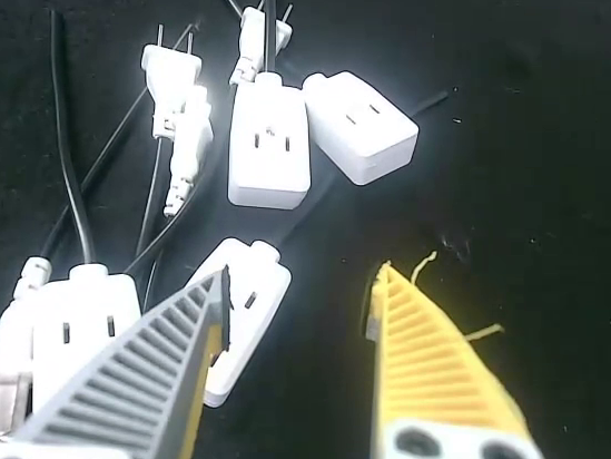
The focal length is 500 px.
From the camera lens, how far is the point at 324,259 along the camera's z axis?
0.662ft

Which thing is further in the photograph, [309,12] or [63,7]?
[309,12]

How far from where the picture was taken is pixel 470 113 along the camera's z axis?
0.260 meters

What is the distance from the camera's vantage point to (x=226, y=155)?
21.0 cm

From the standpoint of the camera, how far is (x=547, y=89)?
28.1cm

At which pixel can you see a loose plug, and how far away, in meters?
[173,75], 0.208 meters

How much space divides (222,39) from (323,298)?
0.461 feet

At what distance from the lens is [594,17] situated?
32.5 centimetres

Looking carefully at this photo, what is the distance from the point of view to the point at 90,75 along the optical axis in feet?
0.722

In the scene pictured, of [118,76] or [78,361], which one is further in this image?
[118,76]

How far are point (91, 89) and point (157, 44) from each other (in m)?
0.042

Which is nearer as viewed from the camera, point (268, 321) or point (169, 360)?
point (169, 360)

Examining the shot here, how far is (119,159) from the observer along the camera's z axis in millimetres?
202

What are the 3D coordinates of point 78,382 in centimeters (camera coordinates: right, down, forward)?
(-3.9, 2.6, 8.7)

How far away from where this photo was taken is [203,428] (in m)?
0.163

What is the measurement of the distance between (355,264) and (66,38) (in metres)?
0.168

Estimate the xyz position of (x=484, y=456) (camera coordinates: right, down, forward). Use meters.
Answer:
(0.026, 0.033, 0.077)
